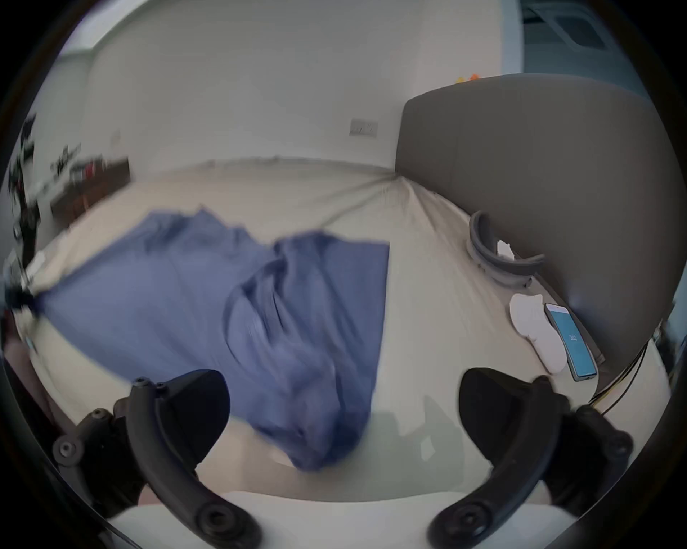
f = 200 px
Tell me the distance from the viewpoint to the point at (229, 298).
(a) 25 cm
(b) 16 cm
(a) 25 cm
Is the point at (316, 253) out past 20 cm from the camera?
(a) No
(b) Yes
(b) Yes
What depth would a depth sensor at the camera report for the point at (513, 321)?
(a) 40 cm
(b) 74 cm
(c) 22 cm
(c) 22 cm
Camera-to-point at (261, 222) range?
(a) 38 cm
(b) 61 cm
(a) 38 cm
Please tell me the depth of the point at (318, 202) as seen from the camera.
(a) 49 cm
(b) 123 cm
(c) 78 cm
(d) 194 cm
(a) 49 cm
please estimate depth for the point at (471, 177)
(a) 9 cm
(b) 16 cm
(c) 29 cm
(d) 52 cm
(d) 52 cm
From this vantage point, how far off is the point at (315, 292)?
(a) 15 cm
(b) 48 cm
(c) 27 cm
(c) 27 cm
